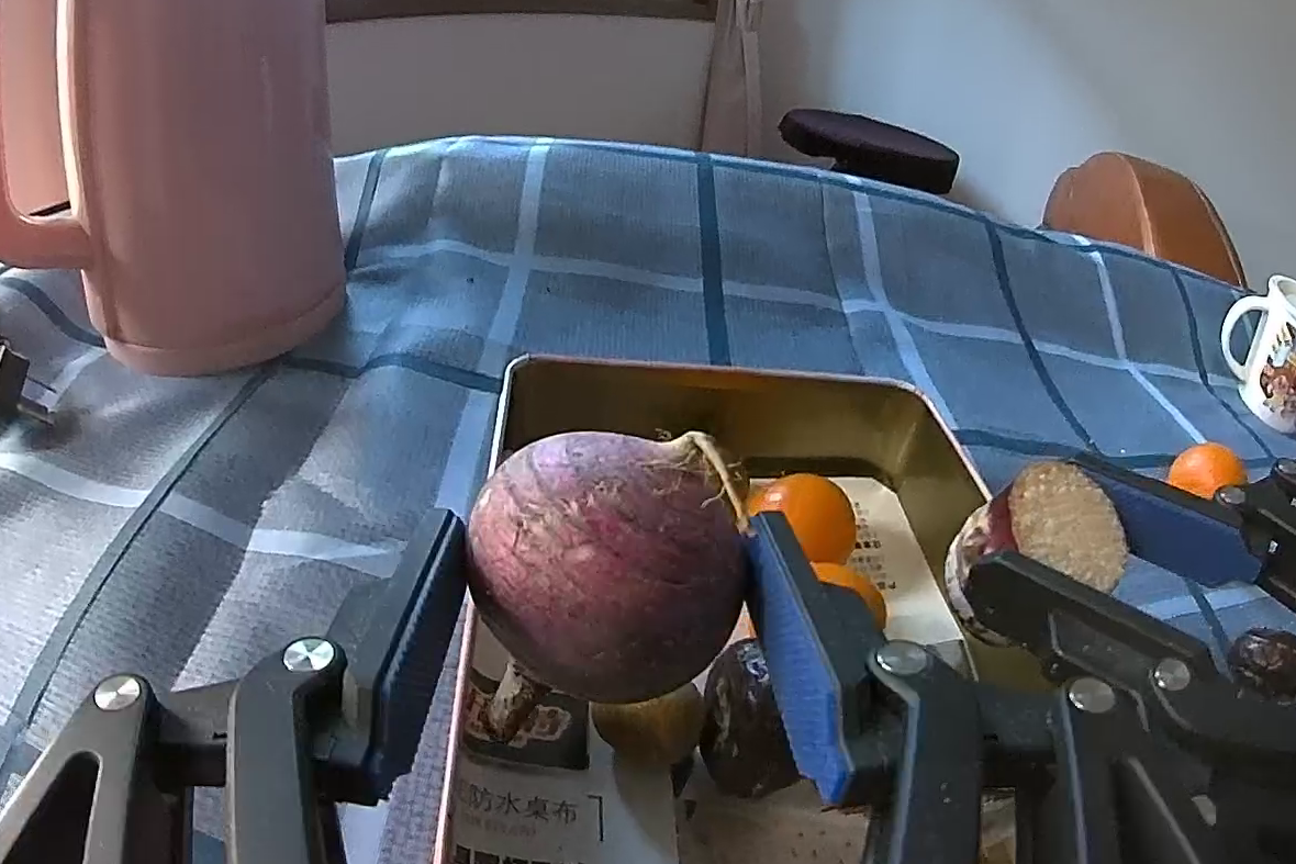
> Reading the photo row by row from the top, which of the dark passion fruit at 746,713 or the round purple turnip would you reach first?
The round purple turnip
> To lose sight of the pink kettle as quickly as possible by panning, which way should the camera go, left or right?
Right
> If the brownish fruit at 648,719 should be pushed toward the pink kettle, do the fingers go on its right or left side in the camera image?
Right
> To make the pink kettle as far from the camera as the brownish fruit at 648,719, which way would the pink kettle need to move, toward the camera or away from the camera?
Toward the camera
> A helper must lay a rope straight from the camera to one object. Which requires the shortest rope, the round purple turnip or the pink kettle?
The round purple turnip
